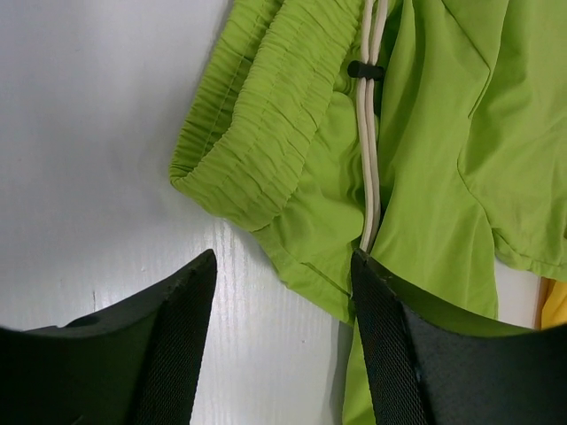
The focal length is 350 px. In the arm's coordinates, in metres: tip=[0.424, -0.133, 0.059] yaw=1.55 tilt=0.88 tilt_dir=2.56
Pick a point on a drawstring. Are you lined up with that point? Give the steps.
Drawstring: pixel (367, 71)
Where the gripper would land if lowered vertically: (235, 235)
Error right in the picture ≈ 0.071 m
Error up in the picture ≈ 0.088 m
Picture right, in the arm's axes = (cos(yaw), sin(yaw)) = (cos(1.55), sin(1.55)) = (0.021, 1.000)
Picture up, in the arm's axes = (-sin(yaw), cos(yaw)) = (-1.000, 0.021)
Move = error right × picture right + error up × picture up = 0.071 × (0.021, 1.000) + 0.088 × (-1.000, 0.021) = (-0.087, 0.073) m
Goal = tip + move = (0.424, -0.133) + (-0.087, 0.073) = (0.337, -0.060) m
Distance to move = √((-0.087)² + 0.073²) = 0.114 m
Lined up (within 0.02 m)? 0.114 ≥ 0.02, so no
